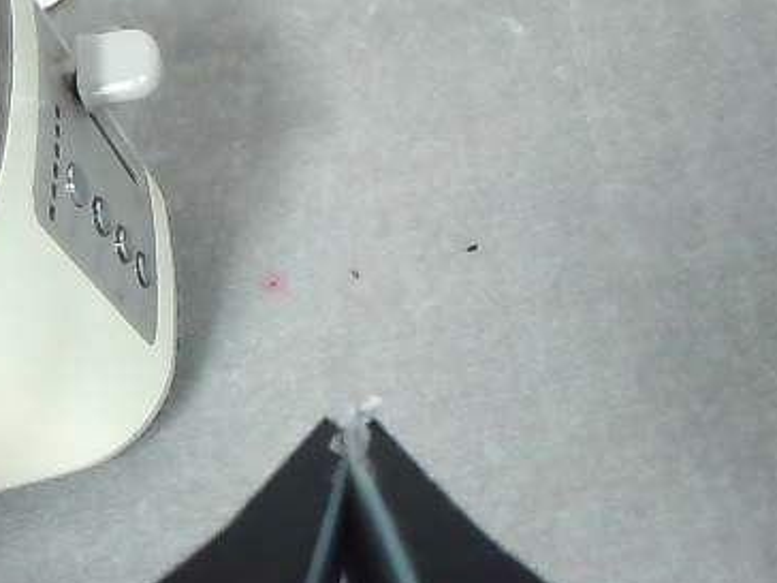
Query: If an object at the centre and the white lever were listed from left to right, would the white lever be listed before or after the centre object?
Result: before
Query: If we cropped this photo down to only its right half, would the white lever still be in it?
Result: no
